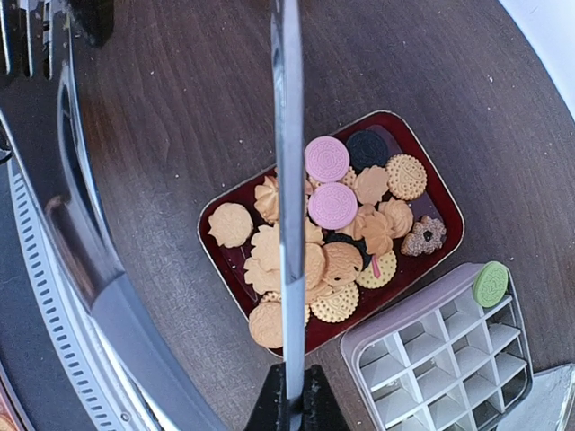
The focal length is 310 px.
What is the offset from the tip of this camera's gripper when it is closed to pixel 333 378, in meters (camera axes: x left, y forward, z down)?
(-0.041, 0.185, 0.114)

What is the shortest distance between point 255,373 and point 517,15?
71.1 cm

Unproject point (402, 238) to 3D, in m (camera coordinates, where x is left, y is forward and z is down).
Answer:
(-0.112, 0.298, 0.026)

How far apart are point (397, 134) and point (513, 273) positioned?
0.230 metres

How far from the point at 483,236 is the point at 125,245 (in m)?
0.398

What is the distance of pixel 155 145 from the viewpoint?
0.294 meters

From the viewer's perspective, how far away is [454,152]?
321mm

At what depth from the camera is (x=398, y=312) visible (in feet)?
0.866

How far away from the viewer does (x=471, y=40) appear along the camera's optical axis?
0.352 metres

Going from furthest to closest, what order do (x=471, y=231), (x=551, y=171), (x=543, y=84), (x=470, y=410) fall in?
(x=543, y=84) > (x=551, y=171) > (x=471, y=231) > (x=470, y=410)

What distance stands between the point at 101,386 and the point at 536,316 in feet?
1.791

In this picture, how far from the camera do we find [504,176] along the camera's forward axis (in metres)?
0.324

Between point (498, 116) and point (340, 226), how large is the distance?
11.33 inches

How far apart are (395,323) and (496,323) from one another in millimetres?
155

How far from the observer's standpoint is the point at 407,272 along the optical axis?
0.292 meters

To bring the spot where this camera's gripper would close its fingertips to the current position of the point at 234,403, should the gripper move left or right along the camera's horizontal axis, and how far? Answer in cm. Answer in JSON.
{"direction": "left", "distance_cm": 6.1}

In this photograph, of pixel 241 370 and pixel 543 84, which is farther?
pixel 543 84

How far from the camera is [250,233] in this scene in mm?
273

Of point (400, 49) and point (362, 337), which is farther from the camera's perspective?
point (400, 49)

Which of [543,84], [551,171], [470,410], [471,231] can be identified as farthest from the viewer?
[543,84]

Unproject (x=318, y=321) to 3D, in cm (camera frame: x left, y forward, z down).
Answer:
(-2.5, 27.7, 10.2)

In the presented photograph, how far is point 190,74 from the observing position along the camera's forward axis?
12.12 inches

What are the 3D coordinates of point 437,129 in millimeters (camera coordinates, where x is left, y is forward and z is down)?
(-171, 323, -98)

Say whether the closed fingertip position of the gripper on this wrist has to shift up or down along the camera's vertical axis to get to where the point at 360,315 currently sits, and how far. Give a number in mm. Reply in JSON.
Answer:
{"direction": "down", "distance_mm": 44}

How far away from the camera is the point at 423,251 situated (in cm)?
29.2

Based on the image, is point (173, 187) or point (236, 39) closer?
point (173, 187)

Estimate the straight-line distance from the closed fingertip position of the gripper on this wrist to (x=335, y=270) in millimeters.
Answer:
166
